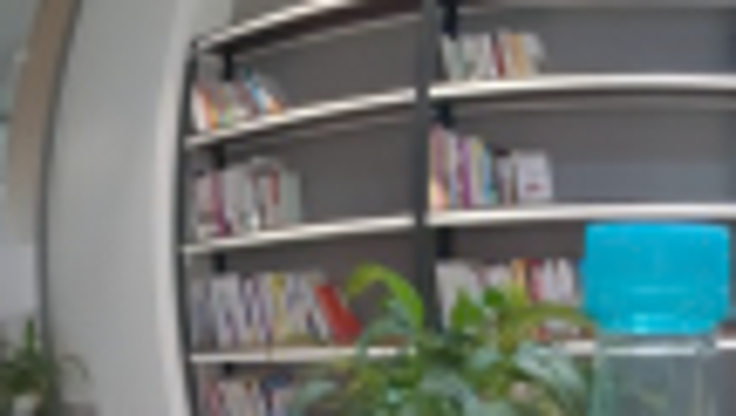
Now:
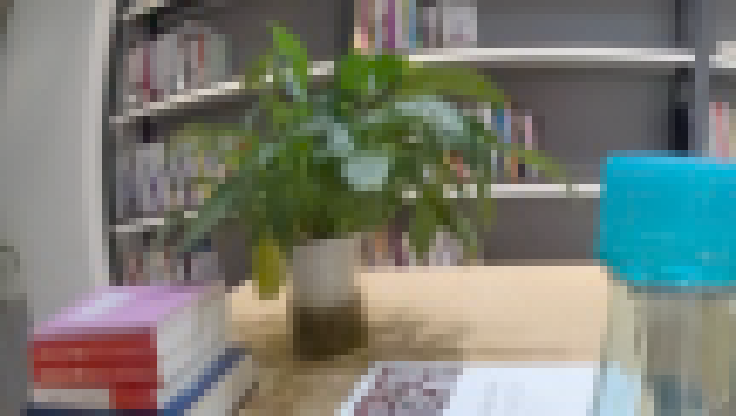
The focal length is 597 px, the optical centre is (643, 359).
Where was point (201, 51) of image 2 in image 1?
[273, 188]
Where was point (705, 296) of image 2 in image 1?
moved
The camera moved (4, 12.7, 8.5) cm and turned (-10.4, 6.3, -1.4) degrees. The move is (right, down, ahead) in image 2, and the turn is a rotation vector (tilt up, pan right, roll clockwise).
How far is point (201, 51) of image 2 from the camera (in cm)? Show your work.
In image 1: (273, 188)
Lens distortion: too large to triangulate
Estimated depth: about 139.5 cm
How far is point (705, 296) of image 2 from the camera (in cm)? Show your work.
In image 1: it moved, so can't triangulate
Estimated depth: about 10.1 cm
